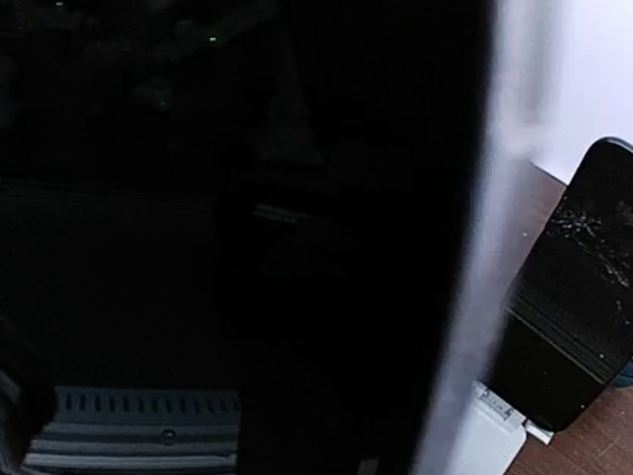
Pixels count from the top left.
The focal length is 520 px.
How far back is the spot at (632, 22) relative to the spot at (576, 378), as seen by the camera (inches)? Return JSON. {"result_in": 9.1}
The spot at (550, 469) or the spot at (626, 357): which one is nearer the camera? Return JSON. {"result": "spot at (626, 357)"}
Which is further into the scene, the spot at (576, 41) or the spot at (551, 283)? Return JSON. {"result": "spot at (576, 41)"}
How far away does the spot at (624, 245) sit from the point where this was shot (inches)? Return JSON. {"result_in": 7.7}
